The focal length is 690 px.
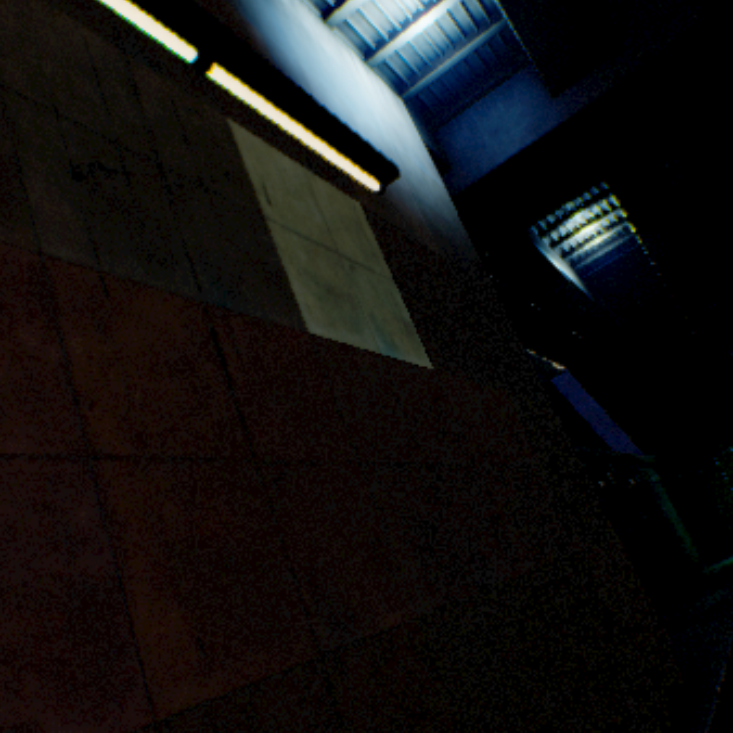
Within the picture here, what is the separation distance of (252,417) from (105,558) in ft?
6.44

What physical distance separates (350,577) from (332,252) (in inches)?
180

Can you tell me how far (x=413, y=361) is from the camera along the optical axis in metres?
9.38

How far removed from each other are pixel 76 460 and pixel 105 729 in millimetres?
1453

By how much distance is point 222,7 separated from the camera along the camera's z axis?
33.6 feet

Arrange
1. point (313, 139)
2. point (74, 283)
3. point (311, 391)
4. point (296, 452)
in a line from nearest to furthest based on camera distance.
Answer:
1. point (74, 283)
2. point (313, 139)
3. point (296, 452)
4. point (311, 391)

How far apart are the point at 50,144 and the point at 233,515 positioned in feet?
10.3

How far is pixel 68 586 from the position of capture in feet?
12.3

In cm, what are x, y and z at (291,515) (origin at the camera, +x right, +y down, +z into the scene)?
(-57, 117, 555)

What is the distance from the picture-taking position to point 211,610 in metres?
4.43

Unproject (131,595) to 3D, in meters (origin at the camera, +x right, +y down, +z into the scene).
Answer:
(-1.30, 1.28, 4.03)

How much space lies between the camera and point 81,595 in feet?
12.4

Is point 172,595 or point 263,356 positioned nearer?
point 172,595

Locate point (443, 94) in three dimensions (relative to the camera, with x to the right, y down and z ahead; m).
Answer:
(2.20, -7.58, 19.12)

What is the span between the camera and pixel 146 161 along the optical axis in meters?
6.46

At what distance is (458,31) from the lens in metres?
17.0

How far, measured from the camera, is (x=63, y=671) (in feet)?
11.5

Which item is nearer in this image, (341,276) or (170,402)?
(170,402)

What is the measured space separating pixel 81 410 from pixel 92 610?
47.9 inches

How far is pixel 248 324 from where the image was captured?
6.46 metres

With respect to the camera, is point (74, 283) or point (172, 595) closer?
point (172, 595)

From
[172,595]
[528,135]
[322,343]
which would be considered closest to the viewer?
[172,595]

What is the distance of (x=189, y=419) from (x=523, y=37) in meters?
14.3
